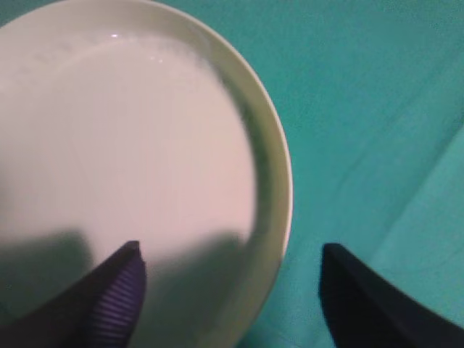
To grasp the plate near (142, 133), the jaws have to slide left.
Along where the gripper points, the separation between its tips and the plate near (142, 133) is 7.4 cm.
